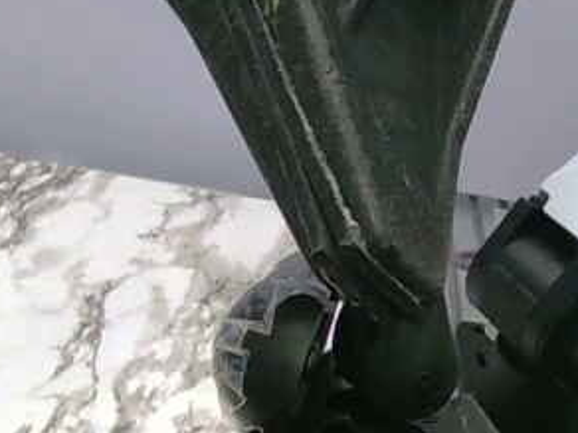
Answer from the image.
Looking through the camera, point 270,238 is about 25.0 inches away.
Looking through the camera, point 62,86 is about 28.1 inches away.
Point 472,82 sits 4.6 inches from the camera.
